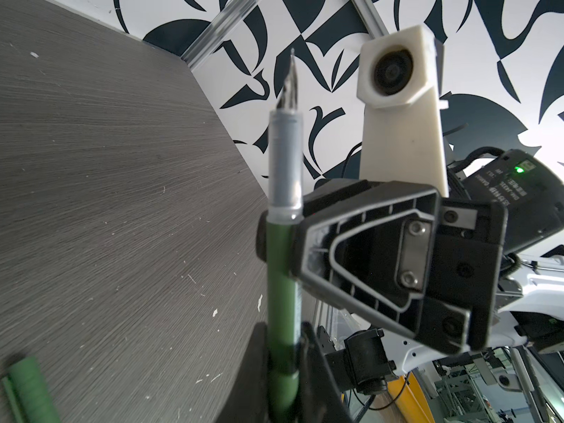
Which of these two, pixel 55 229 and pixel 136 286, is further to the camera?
pixel 136 286

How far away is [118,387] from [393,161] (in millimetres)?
286

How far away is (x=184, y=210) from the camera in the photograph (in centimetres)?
38.4

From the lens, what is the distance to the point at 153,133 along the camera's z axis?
40.3cm

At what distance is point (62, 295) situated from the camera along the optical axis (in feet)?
0.69

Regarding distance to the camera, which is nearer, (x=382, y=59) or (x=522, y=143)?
(x=382, y=59)

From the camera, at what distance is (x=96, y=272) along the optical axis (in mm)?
242

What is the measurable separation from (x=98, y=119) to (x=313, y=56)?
52.0cm

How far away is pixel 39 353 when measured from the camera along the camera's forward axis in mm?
187

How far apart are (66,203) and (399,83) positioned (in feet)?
1.04

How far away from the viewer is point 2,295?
7.20 inches

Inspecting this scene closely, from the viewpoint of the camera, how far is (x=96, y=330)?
8.71 inches

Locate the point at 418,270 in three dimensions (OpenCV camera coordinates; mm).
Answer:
(61, 24, 106)

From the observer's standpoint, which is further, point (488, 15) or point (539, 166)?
point (488, 15)

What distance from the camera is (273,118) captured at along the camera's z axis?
6.5 centimetres

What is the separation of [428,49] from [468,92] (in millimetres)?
611

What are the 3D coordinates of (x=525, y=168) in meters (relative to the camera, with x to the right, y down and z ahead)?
(0.155, -0.026, 0.150)

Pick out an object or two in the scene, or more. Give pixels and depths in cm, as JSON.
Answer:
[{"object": "dark green pen", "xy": [282, 293], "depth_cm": 7.2}]
